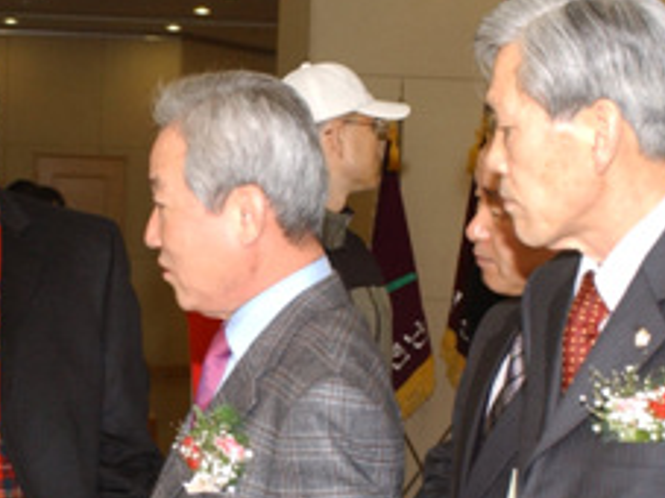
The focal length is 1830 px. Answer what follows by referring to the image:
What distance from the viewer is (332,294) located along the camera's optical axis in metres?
2.34

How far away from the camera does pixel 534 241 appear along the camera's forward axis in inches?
86.9

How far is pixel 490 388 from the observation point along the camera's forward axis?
2866 millimetres

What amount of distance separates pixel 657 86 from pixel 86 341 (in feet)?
3.30

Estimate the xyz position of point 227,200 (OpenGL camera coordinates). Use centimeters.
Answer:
(-13, 6, -228)

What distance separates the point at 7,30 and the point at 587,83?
1891cm

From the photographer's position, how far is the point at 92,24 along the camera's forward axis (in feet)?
66.4

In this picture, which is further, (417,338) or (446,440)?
(417,338)

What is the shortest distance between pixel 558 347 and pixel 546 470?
0.67 ft

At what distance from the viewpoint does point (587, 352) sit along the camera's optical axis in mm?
2224

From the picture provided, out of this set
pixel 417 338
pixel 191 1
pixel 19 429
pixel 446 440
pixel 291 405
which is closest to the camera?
pixel 291 405

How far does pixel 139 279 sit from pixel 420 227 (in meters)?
12.1

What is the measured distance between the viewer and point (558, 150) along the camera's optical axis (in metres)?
2.15

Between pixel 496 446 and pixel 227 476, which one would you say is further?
pixel 496 446

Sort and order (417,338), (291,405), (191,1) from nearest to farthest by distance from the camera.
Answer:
1. (291,405)
2. (417,338)
3. (191,1)

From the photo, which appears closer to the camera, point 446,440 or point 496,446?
point 496,446

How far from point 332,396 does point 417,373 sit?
353cm

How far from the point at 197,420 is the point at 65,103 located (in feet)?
61.8

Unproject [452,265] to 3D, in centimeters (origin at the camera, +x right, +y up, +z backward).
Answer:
(65, -9, -1024)

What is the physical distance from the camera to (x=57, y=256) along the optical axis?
9.11ft

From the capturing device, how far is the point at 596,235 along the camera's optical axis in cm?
220

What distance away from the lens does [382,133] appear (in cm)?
438

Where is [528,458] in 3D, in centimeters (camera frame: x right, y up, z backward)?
(23, -25, -221)
